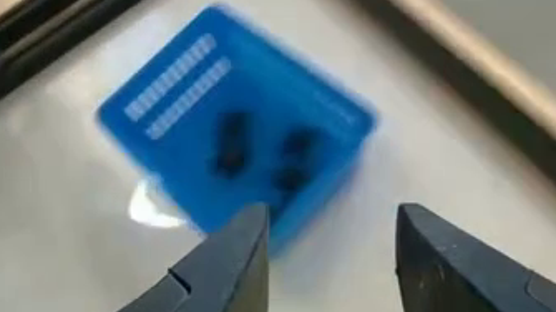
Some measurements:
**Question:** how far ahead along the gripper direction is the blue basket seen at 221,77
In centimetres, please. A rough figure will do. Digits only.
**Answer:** 30

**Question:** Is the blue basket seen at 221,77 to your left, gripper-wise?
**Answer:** Yes

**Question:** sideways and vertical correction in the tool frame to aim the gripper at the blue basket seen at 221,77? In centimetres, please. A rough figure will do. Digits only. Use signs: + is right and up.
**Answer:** -7, -4

